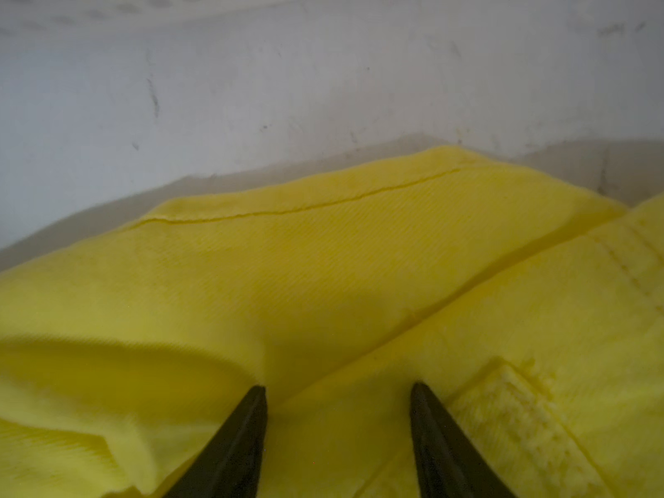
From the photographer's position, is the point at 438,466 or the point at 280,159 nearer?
the point at 438,466

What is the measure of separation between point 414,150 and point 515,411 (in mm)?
89

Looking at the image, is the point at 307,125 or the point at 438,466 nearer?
the point at 438,466

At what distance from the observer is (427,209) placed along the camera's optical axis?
94 mm

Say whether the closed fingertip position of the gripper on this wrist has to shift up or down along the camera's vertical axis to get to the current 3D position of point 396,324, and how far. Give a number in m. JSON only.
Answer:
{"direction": "up", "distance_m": 0.024}

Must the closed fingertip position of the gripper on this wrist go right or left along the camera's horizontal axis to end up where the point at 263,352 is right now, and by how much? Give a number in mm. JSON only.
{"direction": "left", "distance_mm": 24}

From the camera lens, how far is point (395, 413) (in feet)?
0.307

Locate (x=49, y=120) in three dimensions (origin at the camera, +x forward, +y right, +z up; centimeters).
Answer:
(11.1, -11.1, 4.8)

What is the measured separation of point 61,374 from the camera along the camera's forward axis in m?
0.098

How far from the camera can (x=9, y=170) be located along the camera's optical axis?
0.367 ft

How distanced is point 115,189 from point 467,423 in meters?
0.150

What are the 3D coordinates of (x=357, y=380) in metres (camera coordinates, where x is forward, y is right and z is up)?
(0.094, 0.009, -0.041)

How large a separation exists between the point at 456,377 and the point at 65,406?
0.129 m

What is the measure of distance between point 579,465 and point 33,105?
0.228 metres

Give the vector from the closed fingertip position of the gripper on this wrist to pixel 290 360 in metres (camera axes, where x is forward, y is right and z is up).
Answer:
(0.002, -0.015, 0.013)

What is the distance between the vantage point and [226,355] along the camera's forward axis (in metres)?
0.097

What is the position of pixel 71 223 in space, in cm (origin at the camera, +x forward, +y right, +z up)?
(11.2, -10.3, 0.9)

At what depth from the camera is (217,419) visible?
0.094 meters

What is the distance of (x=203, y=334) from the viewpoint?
3.84 inches

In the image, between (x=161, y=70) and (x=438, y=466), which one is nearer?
(x=438, y=466)

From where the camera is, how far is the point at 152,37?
108mm

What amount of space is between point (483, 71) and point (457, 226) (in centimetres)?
5.7

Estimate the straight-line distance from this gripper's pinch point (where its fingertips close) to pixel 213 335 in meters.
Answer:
0.046

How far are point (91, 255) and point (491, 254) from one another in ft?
0.457

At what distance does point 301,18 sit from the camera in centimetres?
10.5
